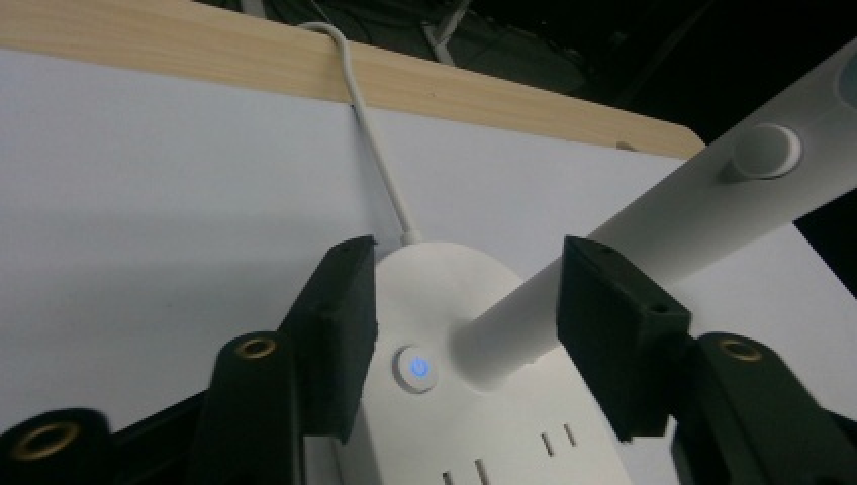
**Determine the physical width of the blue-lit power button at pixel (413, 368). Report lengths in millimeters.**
16 millimetres

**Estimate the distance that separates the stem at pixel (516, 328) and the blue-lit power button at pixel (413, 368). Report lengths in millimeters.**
36 millimetres

